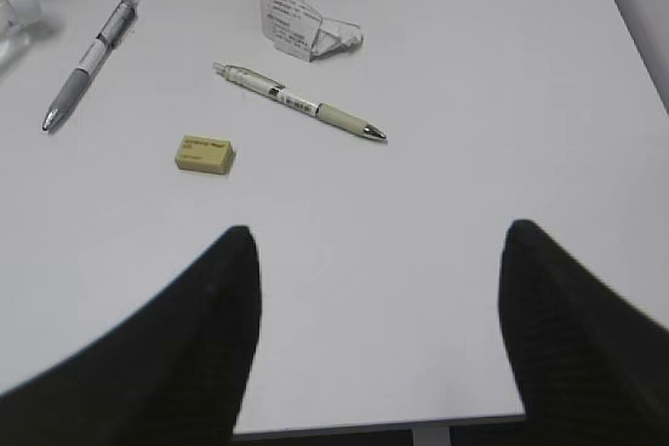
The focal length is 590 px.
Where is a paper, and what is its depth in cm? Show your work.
Position in the image: (299, 32)
Edge pixels: (284, 51), (310, 8)
Size in the image = √((310 − 284)² + (51 − 8)²) = 50 px
Physical size ≈ 4.1 cm
Distance = focal length × physical size / size in the image = 590 × 4.1 / 50 = 48.4 cm
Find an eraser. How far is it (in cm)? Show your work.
Position in the image: (200, 154)
Edge pixels: (177, 151), (232, 159)
Size in the image = √((232 − 177)² + (159 − 151)²) = 56 px
Physical size ≈ 3.6 cm
Distance = focal length × physical size / size in the image = 590 × 3.6 / 56 = 37.9 cm
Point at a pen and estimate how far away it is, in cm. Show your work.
Position in the image: (240, 75)
Edge pixels: (213, 64), (386, 139)
Size in the image = √((386 − 213)² + (139 − 64)²) = 189 px
Physical size ≈ 14.8 cm
Distance = focal length × physical size / size in the image = 590 × 14.8 / 189 = 46.2 cm
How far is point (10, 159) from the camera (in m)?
0.398
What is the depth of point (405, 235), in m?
0.380
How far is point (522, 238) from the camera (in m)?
0.110
